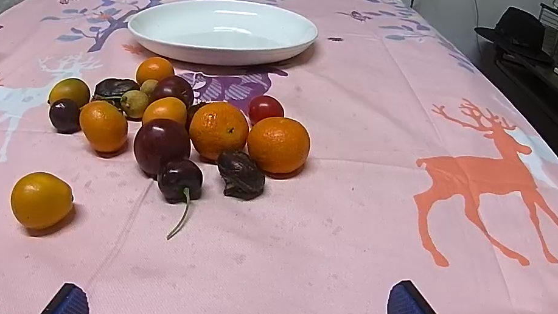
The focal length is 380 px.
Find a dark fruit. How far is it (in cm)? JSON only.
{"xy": [160, 141], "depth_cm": 25.0}
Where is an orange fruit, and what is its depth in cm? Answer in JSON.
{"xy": [279, 143], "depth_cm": 25.8}
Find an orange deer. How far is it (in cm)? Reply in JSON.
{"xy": [471, 176], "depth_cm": 27.8}
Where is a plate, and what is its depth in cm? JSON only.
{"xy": [194, 31], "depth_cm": 51.9}
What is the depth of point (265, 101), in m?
0.315
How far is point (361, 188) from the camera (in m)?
0.262
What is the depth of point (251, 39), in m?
0.501
